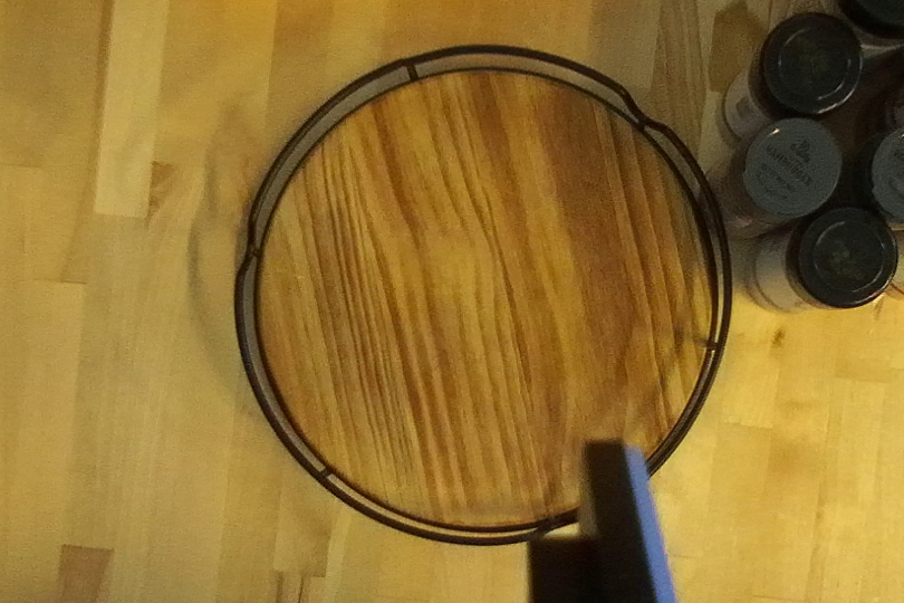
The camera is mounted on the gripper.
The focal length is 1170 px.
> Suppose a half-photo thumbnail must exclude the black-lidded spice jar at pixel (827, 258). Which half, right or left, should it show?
left
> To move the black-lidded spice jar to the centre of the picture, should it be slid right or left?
left
